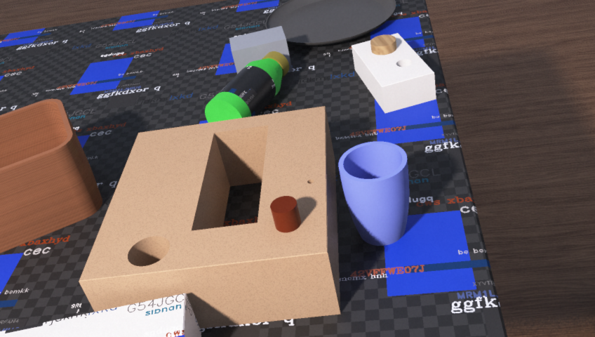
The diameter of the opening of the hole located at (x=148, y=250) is 3.0 cm.
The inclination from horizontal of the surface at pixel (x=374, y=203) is 88°.
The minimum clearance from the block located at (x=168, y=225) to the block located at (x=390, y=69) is 8.5 cm.
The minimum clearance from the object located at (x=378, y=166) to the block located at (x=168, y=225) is 1.0 cm.
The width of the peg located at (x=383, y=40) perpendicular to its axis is 2.6 cm.
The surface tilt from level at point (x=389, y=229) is 80°.
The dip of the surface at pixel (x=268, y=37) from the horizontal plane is 0°.
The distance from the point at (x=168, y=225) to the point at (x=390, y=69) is 29.2 cm.
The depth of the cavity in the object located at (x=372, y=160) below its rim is 6.1 cm.
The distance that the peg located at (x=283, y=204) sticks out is 1.7 cm.
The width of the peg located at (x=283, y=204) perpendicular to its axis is 1.8 cm.
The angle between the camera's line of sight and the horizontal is 35°.
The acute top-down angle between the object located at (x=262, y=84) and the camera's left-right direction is 64°.
